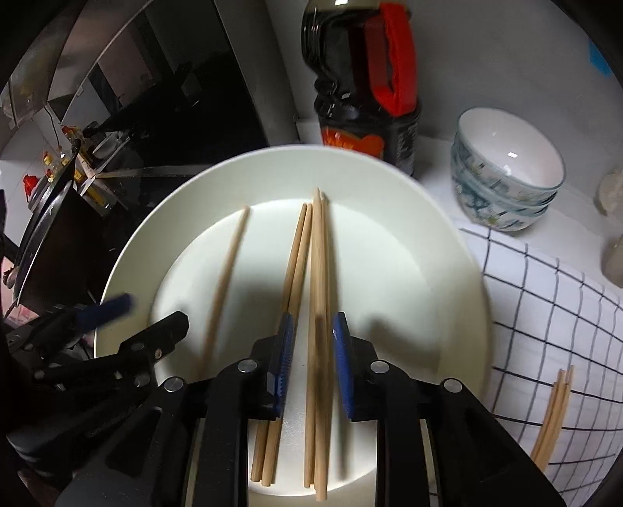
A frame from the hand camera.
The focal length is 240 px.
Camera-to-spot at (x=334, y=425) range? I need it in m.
0.134 metres
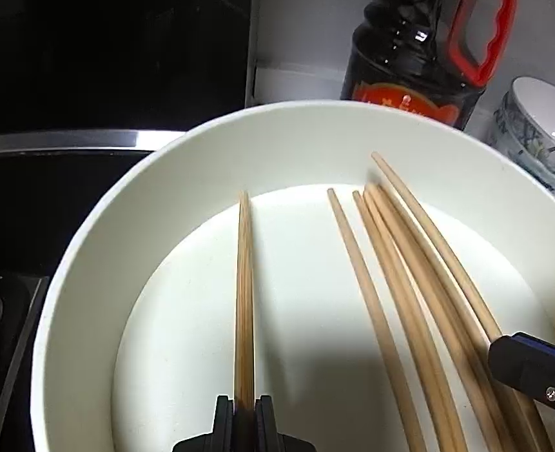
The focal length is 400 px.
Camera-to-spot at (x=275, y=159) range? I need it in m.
0.226 metres
